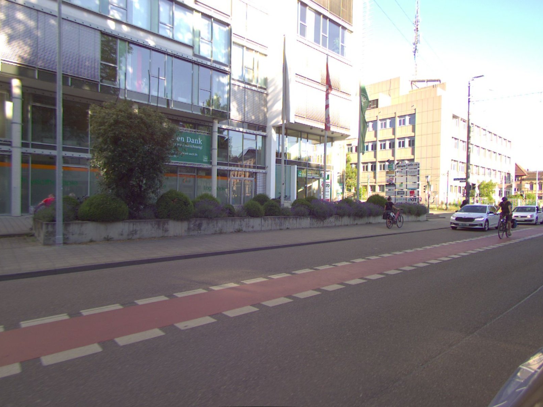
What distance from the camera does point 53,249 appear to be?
8.89 meters

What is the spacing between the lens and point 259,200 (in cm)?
1655

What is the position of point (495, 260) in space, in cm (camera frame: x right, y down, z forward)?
(579, 142, 893)

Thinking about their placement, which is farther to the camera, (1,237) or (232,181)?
(232,181)

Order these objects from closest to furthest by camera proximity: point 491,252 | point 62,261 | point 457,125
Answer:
1. point 62,261
2. point 491,252
3. point 457,125

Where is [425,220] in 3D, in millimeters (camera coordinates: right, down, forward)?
(10500, 1153, 23462)

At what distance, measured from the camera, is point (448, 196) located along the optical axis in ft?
195

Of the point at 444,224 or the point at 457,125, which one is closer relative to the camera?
the point at 444,224

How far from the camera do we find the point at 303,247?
36.7ft

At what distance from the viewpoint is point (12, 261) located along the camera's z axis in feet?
24.2

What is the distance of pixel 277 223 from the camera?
15247 mm

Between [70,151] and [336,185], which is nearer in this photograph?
[70,151]

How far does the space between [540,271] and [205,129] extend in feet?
67.9

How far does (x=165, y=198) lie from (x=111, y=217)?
6.87 feet

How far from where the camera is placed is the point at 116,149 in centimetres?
1046

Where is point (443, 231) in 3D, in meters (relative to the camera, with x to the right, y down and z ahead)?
(8.67, 1.36, 17.36)

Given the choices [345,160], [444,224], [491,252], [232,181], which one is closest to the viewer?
[491,252]

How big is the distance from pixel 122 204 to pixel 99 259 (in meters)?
3.10

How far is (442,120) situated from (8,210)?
234 ft

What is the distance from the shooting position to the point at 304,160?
3083cm

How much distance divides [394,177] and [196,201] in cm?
1788

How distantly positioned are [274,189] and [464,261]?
19583 mm

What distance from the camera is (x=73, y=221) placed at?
977 centimetres
